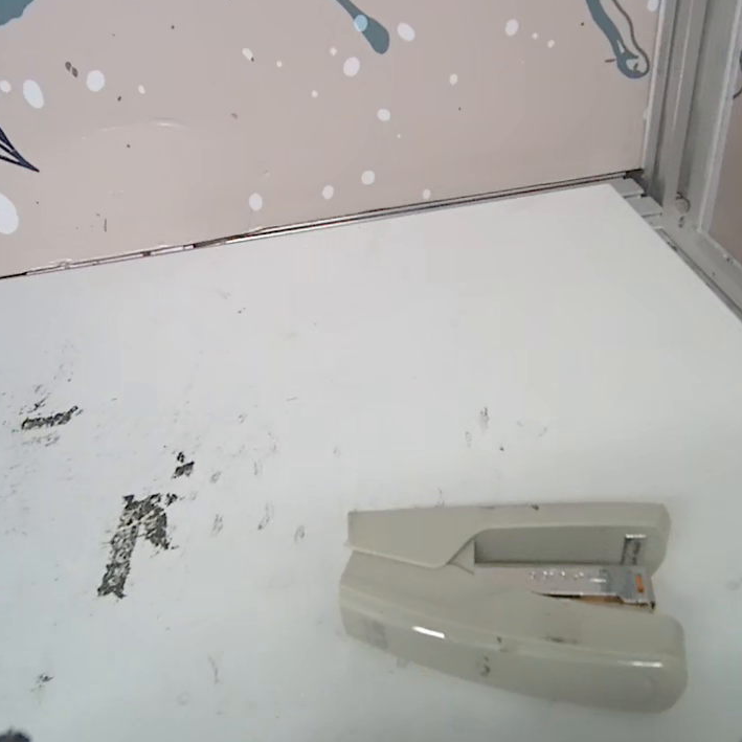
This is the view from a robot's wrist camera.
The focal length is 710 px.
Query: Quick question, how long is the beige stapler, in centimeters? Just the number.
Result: 9.2
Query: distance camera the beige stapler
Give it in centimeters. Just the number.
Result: 20.5
